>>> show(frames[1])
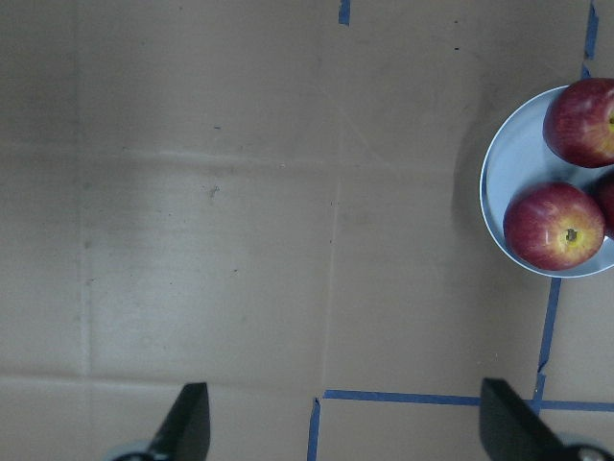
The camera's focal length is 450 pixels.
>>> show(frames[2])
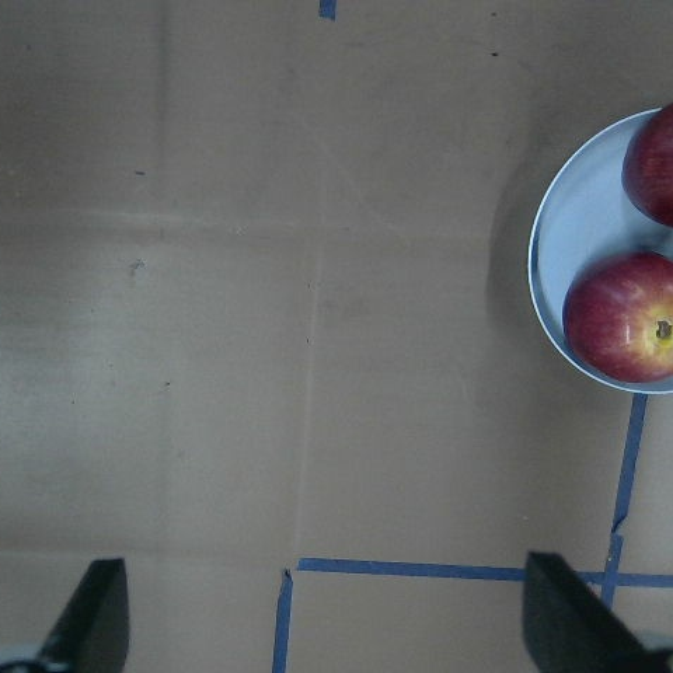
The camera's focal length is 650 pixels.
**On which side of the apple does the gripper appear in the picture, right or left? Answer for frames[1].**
left

